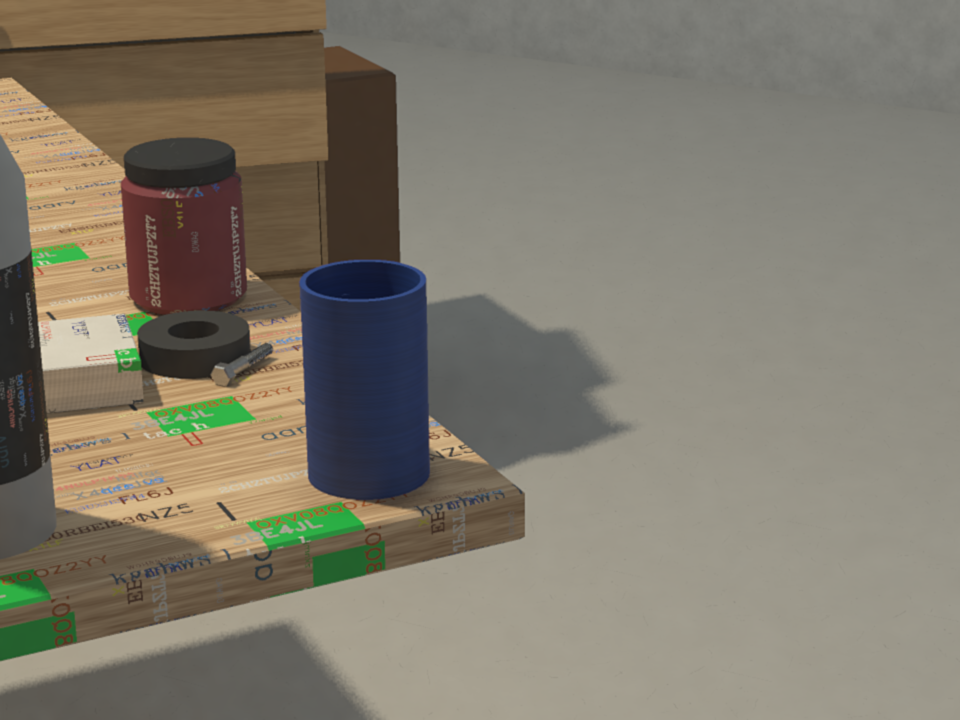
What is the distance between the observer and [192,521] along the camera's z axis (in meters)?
1.061

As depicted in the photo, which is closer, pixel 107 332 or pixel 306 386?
pixel 306 386

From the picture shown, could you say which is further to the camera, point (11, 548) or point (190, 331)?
point (190, 331)

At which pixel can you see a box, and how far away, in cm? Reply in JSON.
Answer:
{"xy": [90, 363], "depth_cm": 119.4}

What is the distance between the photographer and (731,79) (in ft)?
15.615

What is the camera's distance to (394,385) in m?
1.064

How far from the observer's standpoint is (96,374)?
3.921ft

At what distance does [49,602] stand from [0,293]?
0.495 feet

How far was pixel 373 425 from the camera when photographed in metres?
1.068

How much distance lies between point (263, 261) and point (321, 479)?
1457 millimetres

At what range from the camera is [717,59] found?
476.2 cm

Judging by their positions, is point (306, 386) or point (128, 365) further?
point (128, 365)

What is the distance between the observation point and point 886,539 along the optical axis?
2565 mm

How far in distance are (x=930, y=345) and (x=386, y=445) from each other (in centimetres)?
224.7

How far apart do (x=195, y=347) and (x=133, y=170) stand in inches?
5.88

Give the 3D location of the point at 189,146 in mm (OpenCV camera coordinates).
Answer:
(-193, -142, 1354)

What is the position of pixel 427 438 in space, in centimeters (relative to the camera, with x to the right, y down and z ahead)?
(-2.8, 4.2, 109.9)

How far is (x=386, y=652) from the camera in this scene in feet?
7.582
